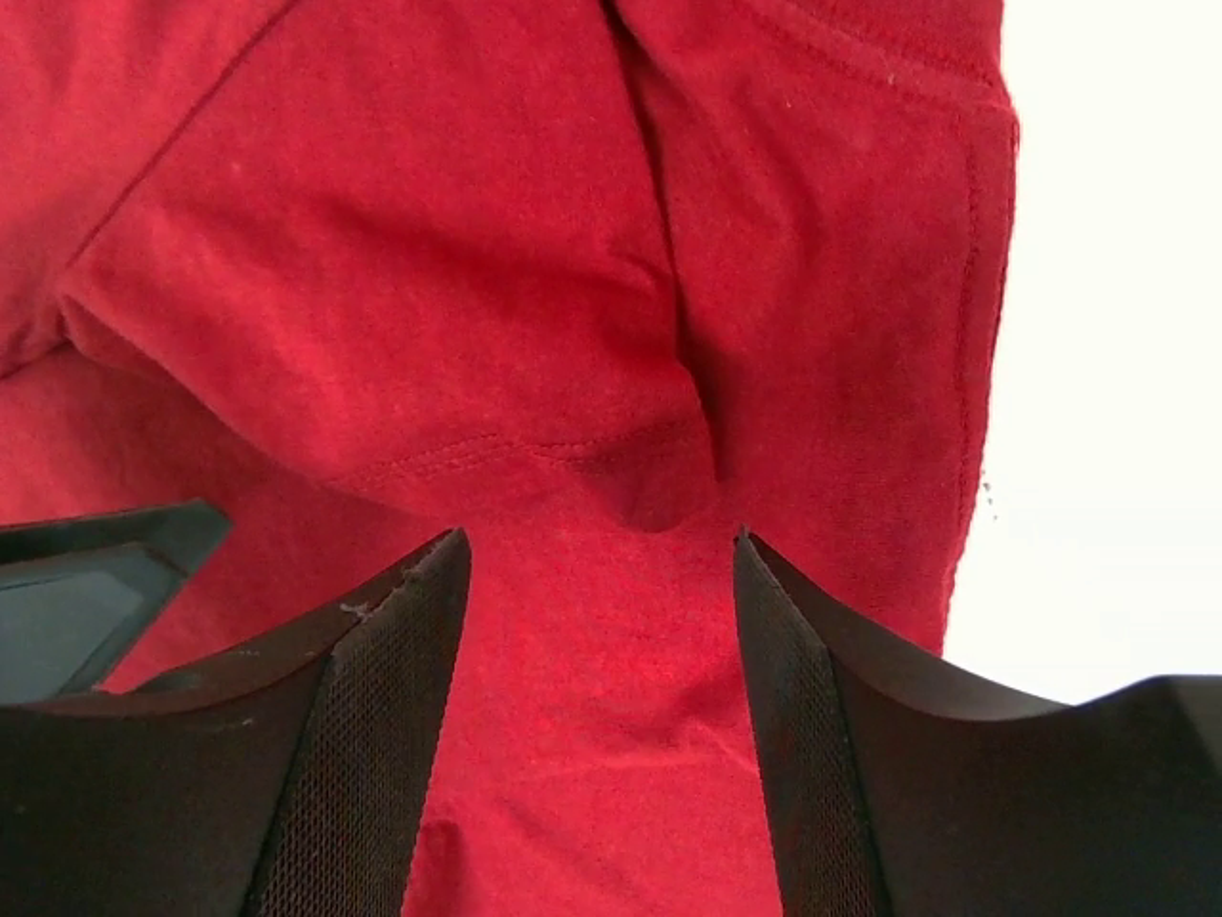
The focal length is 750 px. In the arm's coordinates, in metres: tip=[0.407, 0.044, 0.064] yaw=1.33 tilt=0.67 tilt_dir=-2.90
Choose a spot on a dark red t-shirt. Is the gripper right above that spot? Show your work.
Dark red t-shirt: at (592, 285)
Where the gripper would land: (642, 506)
Gap right in the picture: about -0.015 m
Gap up in the picture: about 0.048 m
Picture right, in the arm's axes = (cos(yaw), sin(yaw)) = (cos(1.33), sin(1.33)) = (0.238, 0.971)
Picture up, in the arm's axes = (-sin(yaw), cos(yaw)) = (-0.971, 0.238)
Move = gap right * picture right + gap up * picture up = -0.015 * (0.238, 0.971) + 0.048 * (-0.971, 0.238) = (-0.050, -0.003) m
New position = tip + move = (0.407, 0.044) + (-0.050, -0.003) = (0.357, 0.041) m
Distance to move = sqrt((-0.050)^2 + (-0.003)^2) = 0.050 m
Lined up (within 0.02 m)? 0.050 >= 0.02, so no
